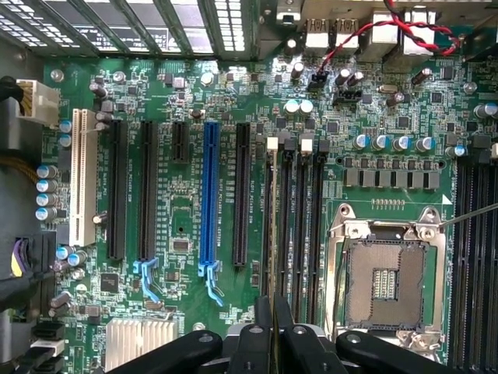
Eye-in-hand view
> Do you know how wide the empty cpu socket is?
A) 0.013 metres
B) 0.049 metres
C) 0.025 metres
B
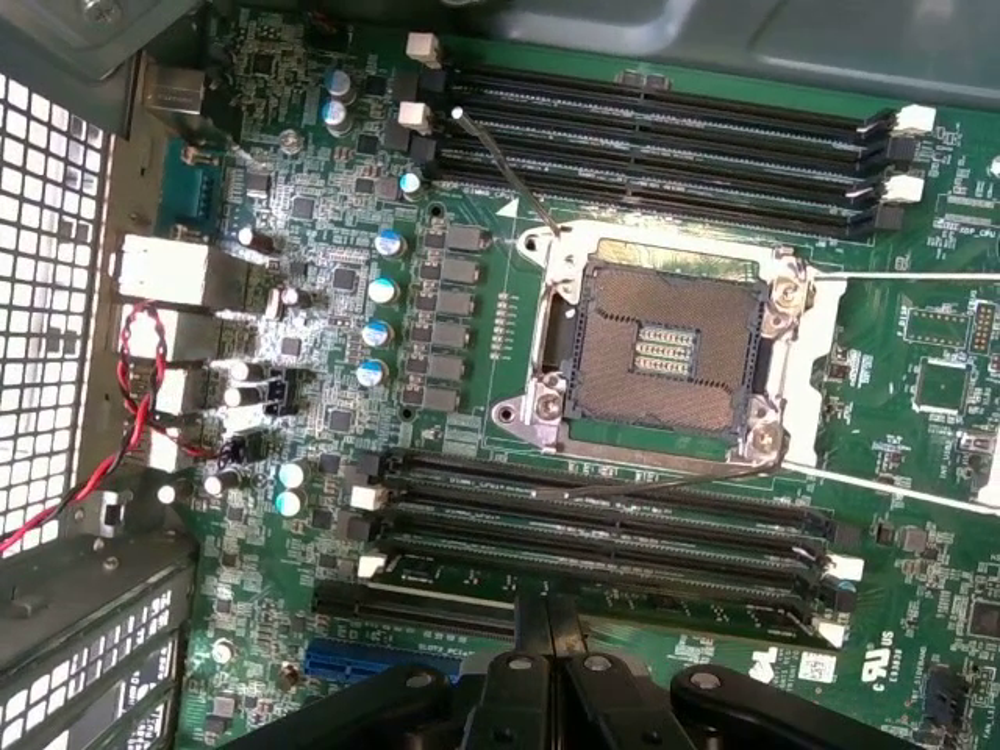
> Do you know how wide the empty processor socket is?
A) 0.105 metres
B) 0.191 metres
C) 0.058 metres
C
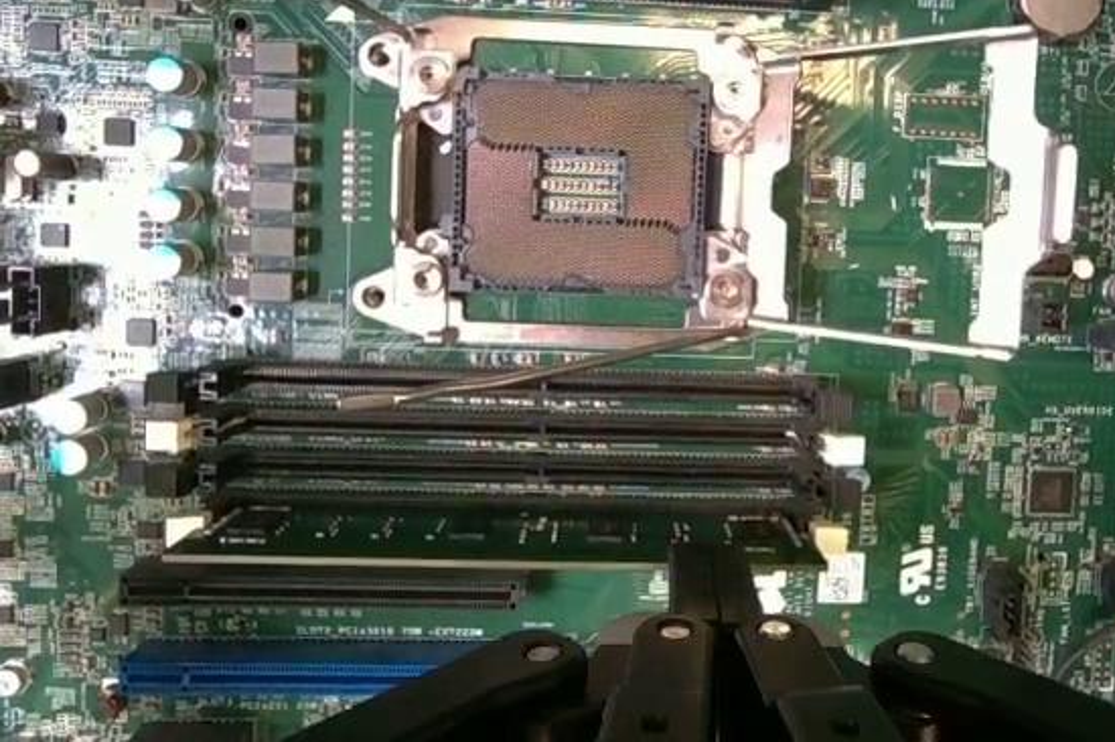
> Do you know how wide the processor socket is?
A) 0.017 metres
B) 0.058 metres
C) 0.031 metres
B
